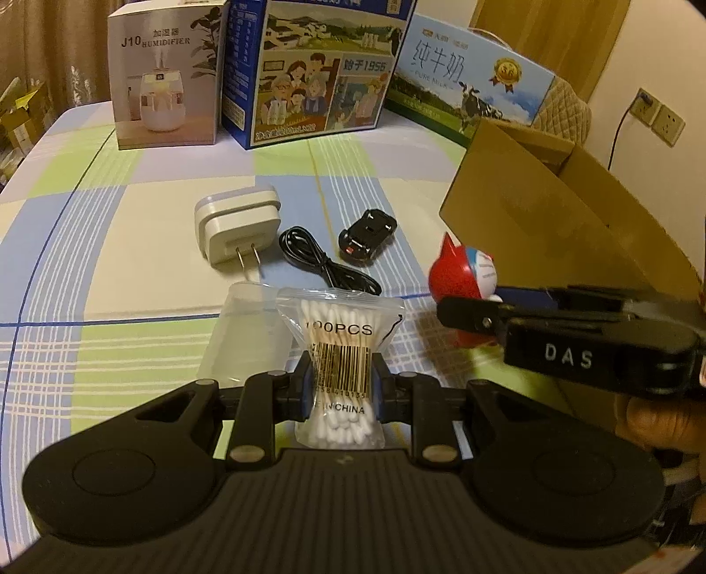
1. Quick one: depth of the humidifier box @ (168, 75) (cm)?
approximately 27.2 centimetres
2. How far back from the lens is the cardboard box @ (552, 221) (cm)?
approximately 22.5 centimetres
3. what is distance between the white plug adapter @ (238, 225) and the figurine @ (463, 278)
Report lengths in cm.
approximately 14.8 centimetres
4. Which is nearer to us in this shot, the small black toy car @ (366, 234) or the white plug adapter @ (238, 225)?
the white plug adapter
5. Which one is closer to the lens, the spot at (275, 144) or the figurine @ (463, 278), in this image?
the figurine @ (463, 278)
6. Estimate how far from the lens the spot at (523, 248) is. Report lengths in cm.
approximately 26.0 centimetres
7. What distance separates the spot at (244, 421) from the camera (cm)?
approximately 7.4 centimetres
8. Tell me the distance from the camera to the spot at (470, 364). Report lengths in cm.
approximately 24.2 centimetres
